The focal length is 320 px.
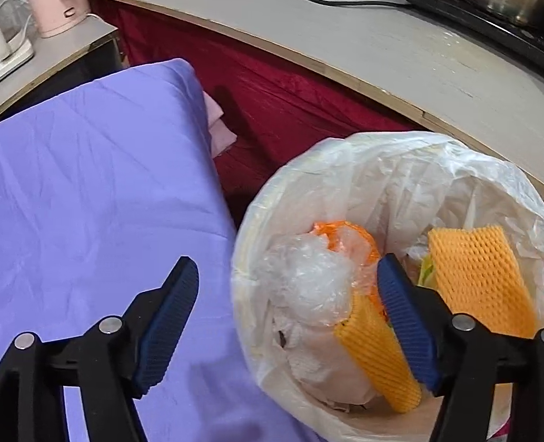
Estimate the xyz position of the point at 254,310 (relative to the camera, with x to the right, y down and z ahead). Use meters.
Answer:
(-0.011, 0.056, 0.197)

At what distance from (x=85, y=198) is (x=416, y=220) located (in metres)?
0.329

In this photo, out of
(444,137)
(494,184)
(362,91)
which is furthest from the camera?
(362,91)

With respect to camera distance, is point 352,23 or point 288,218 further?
point 352,23

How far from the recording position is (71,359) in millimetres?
71

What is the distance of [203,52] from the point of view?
1.785 feet

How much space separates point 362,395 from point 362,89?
0.290m

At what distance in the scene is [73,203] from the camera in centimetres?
26.7

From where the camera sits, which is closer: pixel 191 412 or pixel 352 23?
pixel 191 412

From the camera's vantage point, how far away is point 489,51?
32.5 cm

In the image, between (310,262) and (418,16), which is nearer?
(310,262)

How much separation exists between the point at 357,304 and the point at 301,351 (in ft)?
0.187

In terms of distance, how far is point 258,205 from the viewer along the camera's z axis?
233 mm

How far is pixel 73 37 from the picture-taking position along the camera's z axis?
20.45 inches

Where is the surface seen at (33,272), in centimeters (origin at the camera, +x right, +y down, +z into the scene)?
(-21.2, 5.5, 23.0)

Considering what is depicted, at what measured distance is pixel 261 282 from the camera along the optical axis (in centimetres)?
21.5

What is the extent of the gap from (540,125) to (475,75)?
99 mm

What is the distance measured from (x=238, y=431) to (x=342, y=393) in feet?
0.354

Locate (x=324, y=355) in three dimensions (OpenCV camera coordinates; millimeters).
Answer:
(40, 107, 239)

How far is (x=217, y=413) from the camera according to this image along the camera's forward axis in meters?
0.185

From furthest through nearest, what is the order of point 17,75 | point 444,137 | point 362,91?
point 17,75 > point 362,91 > point 444,137

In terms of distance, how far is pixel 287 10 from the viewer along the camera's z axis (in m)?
0.378

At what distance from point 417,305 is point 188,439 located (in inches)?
7.07
